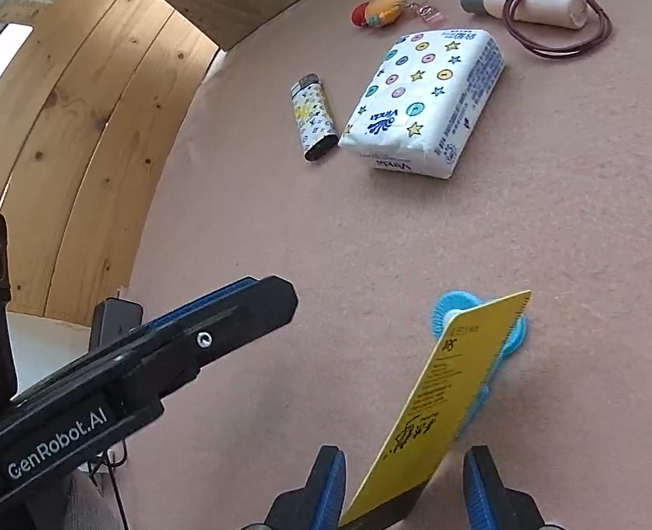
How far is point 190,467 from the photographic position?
225 mm

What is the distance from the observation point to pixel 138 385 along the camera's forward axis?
9.6cm

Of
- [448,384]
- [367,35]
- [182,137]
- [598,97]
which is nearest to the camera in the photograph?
[448,384]

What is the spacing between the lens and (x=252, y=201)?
26.2 centimetres

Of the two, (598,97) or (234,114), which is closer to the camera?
(598,97)

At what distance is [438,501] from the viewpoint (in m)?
0.116

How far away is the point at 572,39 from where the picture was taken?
14.2cm

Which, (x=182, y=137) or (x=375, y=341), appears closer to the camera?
(x=375, y=341)

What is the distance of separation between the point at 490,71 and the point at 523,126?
0.031 meters

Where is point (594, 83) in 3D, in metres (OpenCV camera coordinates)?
(0.100, -0.080, 0.128)

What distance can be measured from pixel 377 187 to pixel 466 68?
0.221 feet

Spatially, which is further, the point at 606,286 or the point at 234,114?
the point at 234,114

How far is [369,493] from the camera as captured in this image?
0.098 m

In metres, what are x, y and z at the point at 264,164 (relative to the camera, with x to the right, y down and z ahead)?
(-0.043, -0.068, 0.271)

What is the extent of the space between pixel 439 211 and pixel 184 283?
0.207 m

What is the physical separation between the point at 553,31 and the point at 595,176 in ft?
0.295

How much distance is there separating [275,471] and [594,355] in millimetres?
145

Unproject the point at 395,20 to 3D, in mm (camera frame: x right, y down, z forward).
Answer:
(36, -166, 238)

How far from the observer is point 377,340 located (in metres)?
0.157

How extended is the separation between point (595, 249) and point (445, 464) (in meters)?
0.087

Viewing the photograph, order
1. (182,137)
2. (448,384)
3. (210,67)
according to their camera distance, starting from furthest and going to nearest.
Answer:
(210,67) > (182,137) > (448,384)

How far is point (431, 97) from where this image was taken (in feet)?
0.478

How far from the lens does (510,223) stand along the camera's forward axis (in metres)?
0.134
